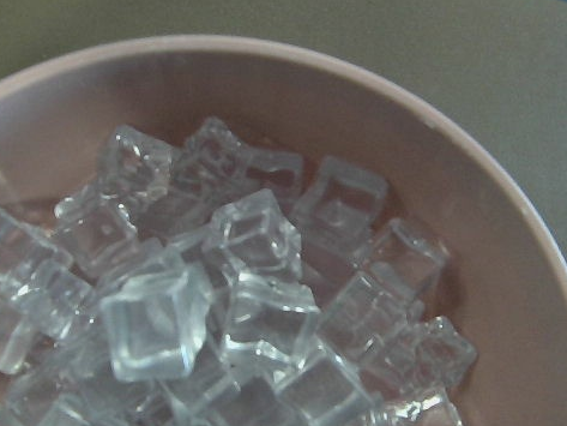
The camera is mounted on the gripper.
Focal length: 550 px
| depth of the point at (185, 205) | 175 millimeters |
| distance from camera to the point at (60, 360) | 165 millimeters |
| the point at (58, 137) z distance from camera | 151 millimeters |
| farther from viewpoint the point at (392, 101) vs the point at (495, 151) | the point at (495, 151) |
